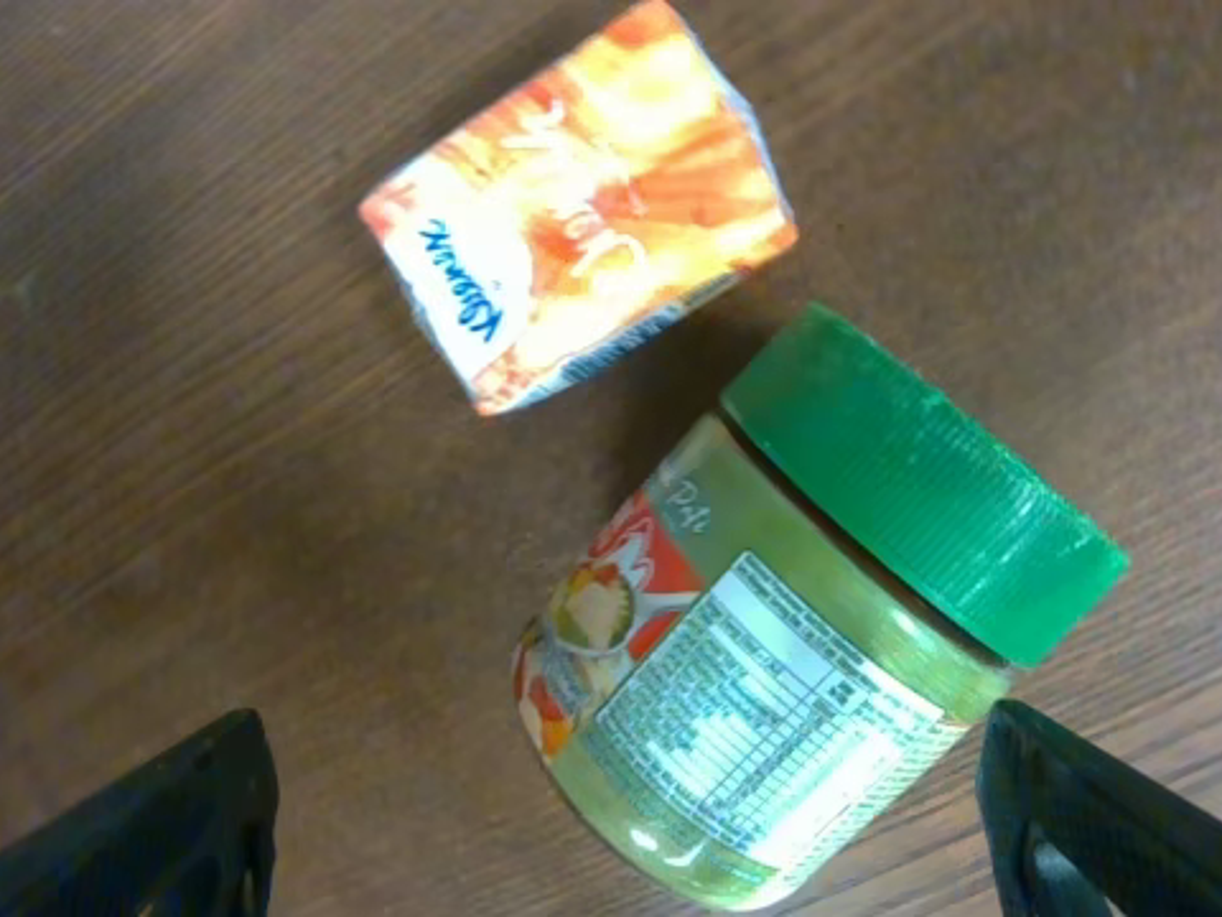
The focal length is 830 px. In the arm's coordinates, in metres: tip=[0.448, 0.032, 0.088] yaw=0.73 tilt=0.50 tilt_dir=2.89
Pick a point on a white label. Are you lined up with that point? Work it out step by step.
White label: at (772, 734)
Going straight down, the gripper lands at: (673, 686)
Offset right in the image ≈ 0.014 m
Offset up in the image ≈ -0.006 m
Image right, in the arm's axes = (cos(yaw), sin(yaw)) = (cos(0.73), sin(0.73)) = (0.745, 0.667)
Image up, in the arm's axes = (-sin(yaw), cos(yaw)) = (-0.667, 0.745)
Move = offset right × image right + offset up × image up = 0.014 × (0.745, 0.667) + (-0.006) × (-0.667, 0.745) = (0.014, 0.005) m
Target = tip + move = (0.448, 0.032) + (0.014, 0.005) = (0.462, 0.037) m
Length of the move = √(0.014² + 0.005²) = 0.015 m
Lined up (within 0.02 m)? 0.015 < 0.02, so yes
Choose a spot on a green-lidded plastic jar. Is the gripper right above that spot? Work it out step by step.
Green-lidded plastic jar: at (808, 607)
Going straight down, the gripper lands at: (673, 686)
Offset right in the image ≈ 0.018 m
Offset up in the image ≈ 0.013 m
Image right, in the arm's axes = (cos(yaw), sin(yaw)) = (cos(0.73), sin(0.73)) = (0.745, 0.667)
Image up, in the arm's axes = (-sin(yaw), cos(yaw)) = (-0.667, 0.745)
Move = offset right × image right + offset up × image up = 0.018 × (0.745, 0.667) + 0.013 × (-0.667, 0.745) = (0.005, 0.022) m
Target = tip + move = (0.448, 0.032) + (0.005, 0.022) = (0.453, 0.054) m
Length of the move = √(0.005² + 0.022²) = 0.023 m
Lined up (within 0.02 m)? 0.023 ≥ 0.02, so no
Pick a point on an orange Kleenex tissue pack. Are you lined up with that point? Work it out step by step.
Orange Kleenex tissue pack: at (586, 212)
Going straight down, the gripper lands at: (673, 686)
Offset right in the image ≈ -0.028 m
Offset up in the image ≈ 0.078 m
Image right, in the arm's axes = (cos(yaw), sin(yaw)) = (cos(0.73), sin(0.73)) = (0.745, 0.667)
Image up, in the arm's axes = (-sin(yaw), cos(yaw)) = (-0.667, 0.745)
Move = offset right × image right + offset up × image up = -0.028 × (0.745, 0.667) + 0.078 × (-0.667, 0.745) = (-0.073, 0.039) m
Target = tip + move = (0.448, 0.032) + (-0.073, 0.039) = (0.375, 0.071) m
Length of the move = √((-0.073)² + 0.039²) = 0.083 m
Lined up (within 0.02 m)? 0.083 ≥ 0.02, so no
